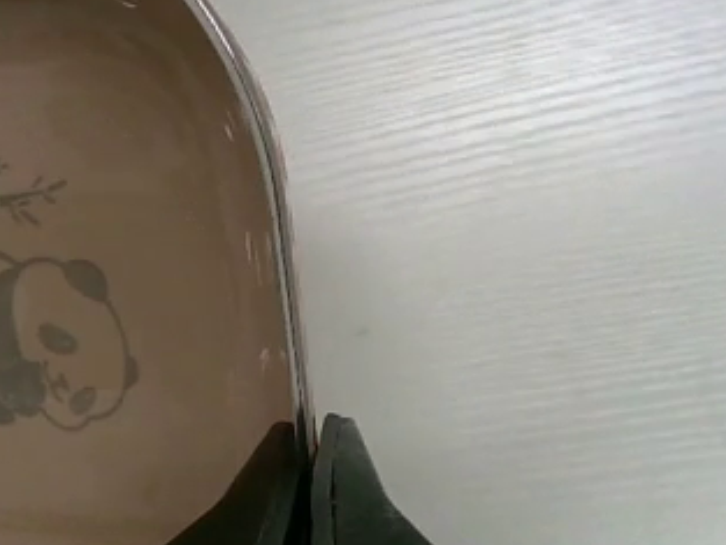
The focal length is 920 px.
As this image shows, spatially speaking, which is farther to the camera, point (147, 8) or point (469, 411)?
point (469, 411)

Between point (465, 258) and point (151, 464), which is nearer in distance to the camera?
point (151, 464)

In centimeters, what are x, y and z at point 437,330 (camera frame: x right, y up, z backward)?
(2.2, -1.8, -27.9)

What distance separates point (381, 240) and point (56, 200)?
0.122m

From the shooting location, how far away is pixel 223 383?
0.578 ft

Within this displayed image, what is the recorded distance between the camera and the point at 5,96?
17.6 cm

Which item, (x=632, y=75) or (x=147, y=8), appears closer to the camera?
(x=147, y=8)

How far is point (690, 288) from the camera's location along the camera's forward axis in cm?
27.3

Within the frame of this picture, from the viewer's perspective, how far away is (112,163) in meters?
0.175

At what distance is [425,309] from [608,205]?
63 mm

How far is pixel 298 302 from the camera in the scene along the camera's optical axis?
277mm

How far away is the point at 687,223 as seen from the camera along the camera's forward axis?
0.273 m

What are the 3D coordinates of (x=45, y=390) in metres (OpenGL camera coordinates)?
(-0.063, -0.024, -0.180)

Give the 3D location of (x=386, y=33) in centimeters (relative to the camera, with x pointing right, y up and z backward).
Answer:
(0.7, 7.2, -28.1)

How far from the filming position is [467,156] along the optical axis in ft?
0.915

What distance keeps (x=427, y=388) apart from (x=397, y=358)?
0.013 m

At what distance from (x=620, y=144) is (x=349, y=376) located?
0.107 m

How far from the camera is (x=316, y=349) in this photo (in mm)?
281

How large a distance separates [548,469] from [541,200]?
3.19 inches

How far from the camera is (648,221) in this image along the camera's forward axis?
27.4 centimetres

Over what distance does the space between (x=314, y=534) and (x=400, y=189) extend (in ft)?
0.631
